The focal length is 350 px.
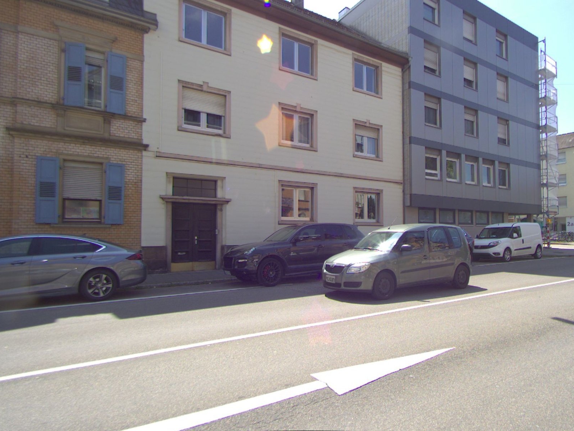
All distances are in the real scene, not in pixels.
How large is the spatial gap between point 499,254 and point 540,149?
13729 millimetres

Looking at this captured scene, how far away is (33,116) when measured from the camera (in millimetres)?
10528

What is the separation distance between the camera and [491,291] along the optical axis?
297 inches

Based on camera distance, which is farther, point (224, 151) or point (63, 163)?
point (224, 151)

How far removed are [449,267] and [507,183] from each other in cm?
1771

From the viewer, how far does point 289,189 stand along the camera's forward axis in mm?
17812

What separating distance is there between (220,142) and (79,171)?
4520mm

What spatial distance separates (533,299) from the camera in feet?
22.5

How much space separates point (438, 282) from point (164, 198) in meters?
9.03

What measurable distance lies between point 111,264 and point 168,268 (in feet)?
14.4

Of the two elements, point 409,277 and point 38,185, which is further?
point 38,185

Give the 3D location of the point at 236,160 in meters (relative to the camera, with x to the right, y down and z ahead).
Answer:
(-1.86, -1.96, 13.34)

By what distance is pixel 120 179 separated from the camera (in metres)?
11.5

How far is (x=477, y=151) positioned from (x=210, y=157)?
1628cm

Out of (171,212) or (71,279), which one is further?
(171,212)

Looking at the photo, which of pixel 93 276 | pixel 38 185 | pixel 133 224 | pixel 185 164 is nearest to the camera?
pixel 93 276

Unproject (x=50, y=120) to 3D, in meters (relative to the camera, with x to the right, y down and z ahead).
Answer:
(-6.80, -2.62, 10.72)

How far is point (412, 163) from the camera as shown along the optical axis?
1772cm

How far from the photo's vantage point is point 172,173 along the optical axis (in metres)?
12.5

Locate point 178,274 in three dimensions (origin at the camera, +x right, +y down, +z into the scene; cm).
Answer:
(-331, 176, 1108)

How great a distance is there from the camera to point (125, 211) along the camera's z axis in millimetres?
11569

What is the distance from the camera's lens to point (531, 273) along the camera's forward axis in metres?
10.7

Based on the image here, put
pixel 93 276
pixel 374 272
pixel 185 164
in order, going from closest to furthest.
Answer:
pixel 374 272 → pixel 93 276 → pixel 185 164
